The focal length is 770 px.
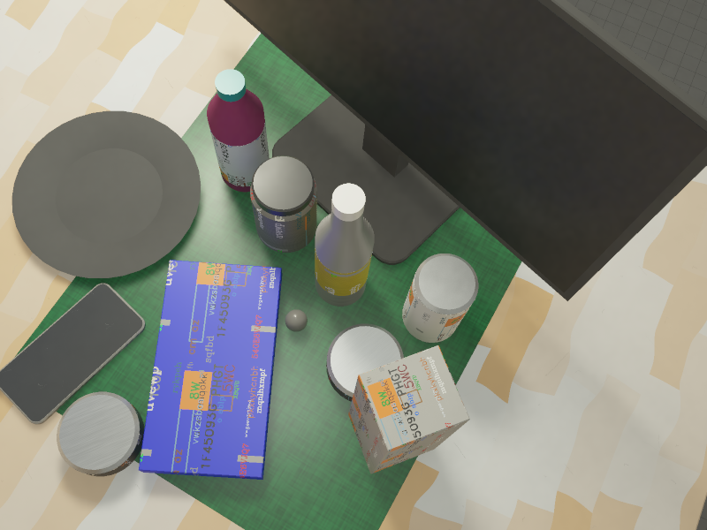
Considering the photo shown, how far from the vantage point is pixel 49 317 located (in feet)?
2.876

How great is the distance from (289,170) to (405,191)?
7.00 inches

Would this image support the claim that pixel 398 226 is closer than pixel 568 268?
No

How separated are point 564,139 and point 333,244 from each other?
24.1 centimetres

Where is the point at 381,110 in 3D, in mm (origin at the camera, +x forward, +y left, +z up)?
(827, -30, 165)

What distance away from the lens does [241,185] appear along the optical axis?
92.6 cm

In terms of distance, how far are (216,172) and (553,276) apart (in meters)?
0.424

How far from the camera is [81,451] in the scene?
0.794m

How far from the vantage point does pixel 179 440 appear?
81.2 centimetres

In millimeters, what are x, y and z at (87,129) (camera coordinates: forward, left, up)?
(948, 326, 167)

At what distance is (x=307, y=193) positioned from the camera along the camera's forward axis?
81.5cm

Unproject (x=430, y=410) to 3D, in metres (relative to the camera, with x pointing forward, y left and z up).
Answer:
(0.651, -0.065, -0.123)

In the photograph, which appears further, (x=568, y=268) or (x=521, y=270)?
(x=521, y=270)

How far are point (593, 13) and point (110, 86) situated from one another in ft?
5.419

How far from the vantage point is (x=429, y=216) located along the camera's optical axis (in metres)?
0.932

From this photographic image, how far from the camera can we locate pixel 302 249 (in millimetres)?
920

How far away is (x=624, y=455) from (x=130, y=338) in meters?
0.564

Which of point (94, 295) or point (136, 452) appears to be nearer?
point (136, 452)

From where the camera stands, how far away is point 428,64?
0.696m

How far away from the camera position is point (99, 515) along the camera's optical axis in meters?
0.806

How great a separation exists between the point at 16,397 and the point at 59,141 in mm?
312
